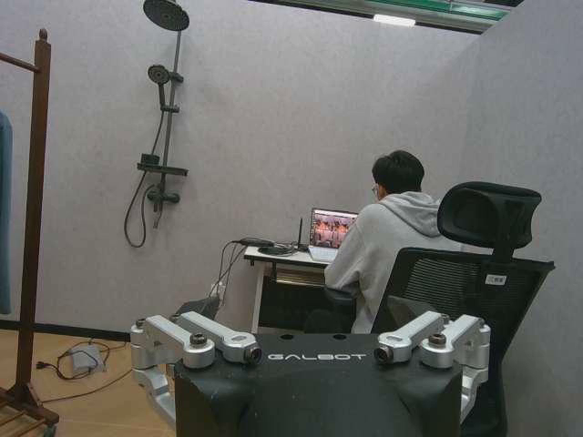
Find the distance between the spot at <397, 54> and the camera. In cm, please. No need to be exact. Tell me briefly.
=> Seen from the camera, the spot at <397, 54> lies at a depth of 214 centimetres.
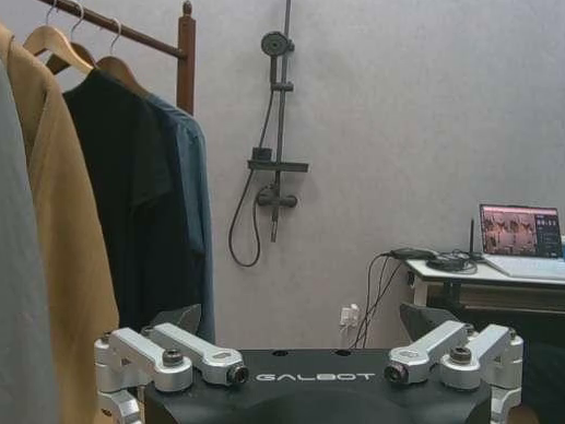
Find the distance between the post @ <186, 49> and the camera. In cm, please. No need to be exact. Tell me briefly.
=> Seen from the camera, the post @ <186, 49> lies at a depth of 120 centimetres.
